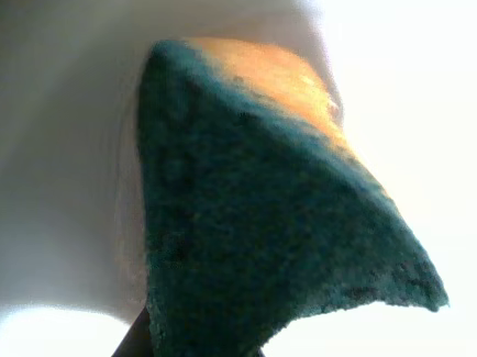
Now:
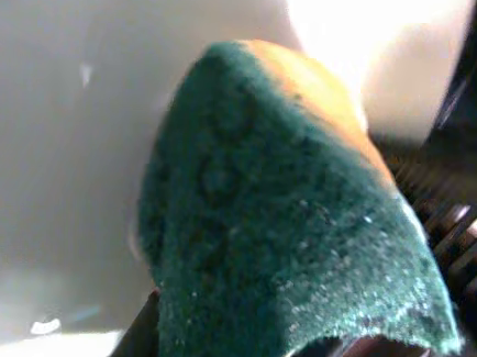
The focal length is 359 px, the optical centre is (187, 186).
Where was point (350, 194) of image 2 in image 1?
moved
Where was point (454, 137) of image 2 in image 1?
moved
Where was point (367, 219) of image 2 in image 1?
moved
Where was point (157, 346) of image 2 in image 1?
on the gripper
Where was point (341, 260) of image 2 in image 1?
moved
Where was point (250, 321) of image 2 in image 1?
on the gripper
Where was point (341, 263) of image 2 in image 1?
moved
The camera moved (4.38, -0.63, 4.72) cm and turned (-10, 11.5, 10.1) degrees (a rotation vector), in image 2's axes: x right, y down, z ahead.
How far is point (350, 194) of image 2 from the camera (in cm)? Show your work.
Same point in image 1: it moved, so can't triangulate
Depth ≈ 5.7 cm
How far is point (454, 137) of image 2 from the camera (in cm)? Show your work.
Same point in image 1: it moved, so can't triangulate
Depth ≈ 7.6 cm
